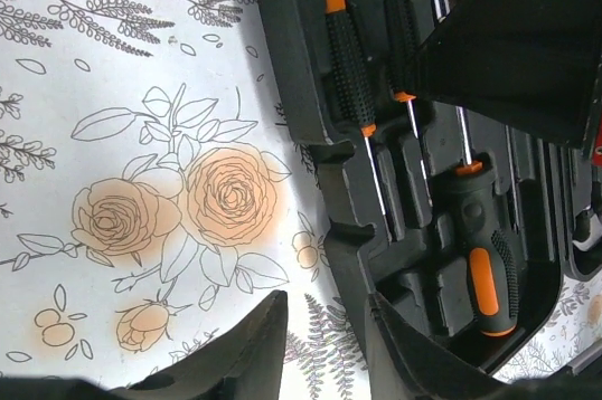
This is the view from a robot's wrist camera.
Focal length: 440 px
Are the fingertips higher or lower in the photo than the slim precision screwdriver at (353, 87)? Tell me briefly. In the photo, the fingertips appear lower than the slim precision screwdriver at (353, 87).
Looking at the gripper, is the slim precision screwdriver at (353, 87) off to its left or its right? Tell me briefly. Confirmed: right.
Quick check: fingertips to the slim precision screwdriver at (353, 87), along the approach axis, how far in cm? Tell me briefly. I'd say 6.7 cm.
